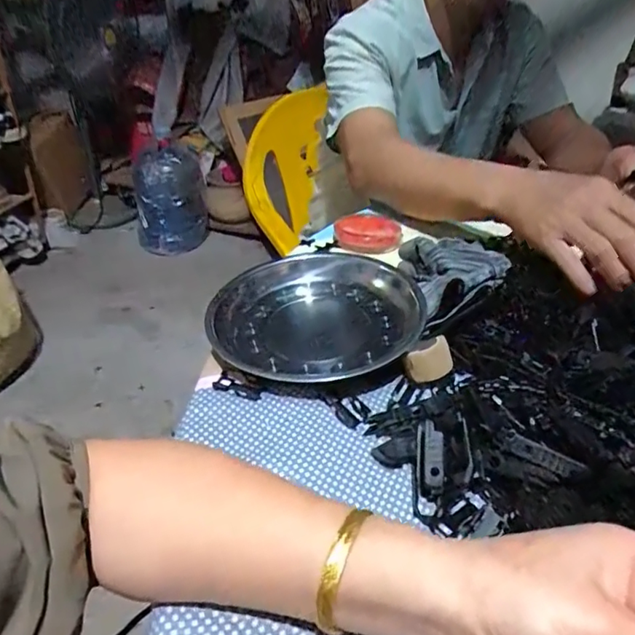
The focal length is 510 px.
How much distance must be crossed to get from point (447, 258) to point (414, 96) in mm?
531

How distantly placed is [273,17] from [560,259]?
2.563 meters

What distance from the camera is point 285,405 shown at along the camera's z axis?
0.390 metres

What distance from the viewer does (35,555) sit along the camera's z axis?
0.222m

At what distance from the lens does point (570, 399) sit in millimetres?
352

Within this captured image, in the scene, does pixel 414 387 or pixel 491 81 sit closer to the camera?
pixel 414 387

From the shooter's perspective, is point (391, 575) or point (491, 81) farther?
point (491, 81)

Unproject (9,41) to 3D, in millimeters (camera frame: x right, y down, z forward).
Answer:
(-923, -827, 1540)

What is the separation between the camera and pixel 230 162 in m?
2.645

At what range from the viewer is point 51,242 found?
248.8cm

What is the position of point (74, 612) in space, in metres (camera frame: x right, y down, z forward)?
(-0.112, 0.137, 0.238)

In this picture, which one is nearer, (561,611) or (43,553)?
(561,611)

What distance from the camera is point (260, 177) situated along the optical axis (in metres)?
1.314

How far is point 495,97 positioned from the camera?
0.959 metres

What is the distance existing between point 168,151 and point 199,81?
0.381 metres

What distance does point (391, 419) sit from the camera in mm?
365

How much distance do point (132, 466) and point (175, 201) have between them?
7.593 ft

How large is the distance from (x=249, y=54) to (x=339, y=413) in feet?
8.399

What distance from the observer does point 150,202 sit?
247.3 cm

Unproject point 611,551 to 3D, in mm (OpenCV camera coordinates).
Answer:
(114, 91, 199)

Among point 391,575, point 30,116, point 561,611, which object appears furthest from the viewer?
point 30,116

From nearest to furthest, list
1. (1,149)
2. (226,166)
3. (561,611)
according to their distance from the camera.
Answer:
(561,611) → (1,149) → (226,166)

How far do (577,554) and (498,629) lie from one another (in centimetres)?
4.3
